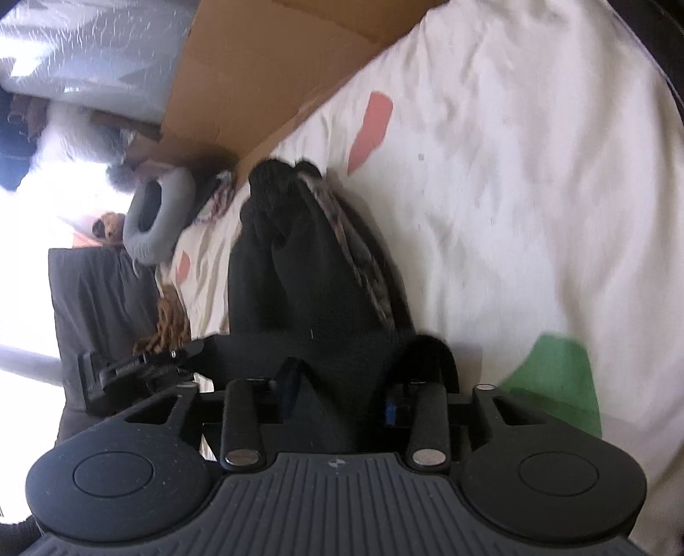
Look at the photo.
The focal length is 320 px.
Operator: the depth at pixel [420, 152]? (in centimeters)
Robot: Somewhere near 19.2 cm.
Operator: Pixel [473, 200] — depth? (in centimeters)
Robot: Roughly 15.4 cm.
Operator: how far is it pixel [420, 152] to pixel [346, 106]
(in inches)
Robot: About 5.5 in, straight-line.
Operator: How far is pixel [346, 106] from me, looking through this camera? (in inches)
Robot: Pixel [346, 106] sits about 11.2 in away.
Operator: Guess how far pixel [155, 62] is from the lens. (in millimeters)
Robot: Pixel [155, 62] sits about 375 mm away.
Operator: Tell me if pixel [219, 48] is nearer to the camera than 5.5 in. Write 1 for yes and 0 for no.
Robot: 0
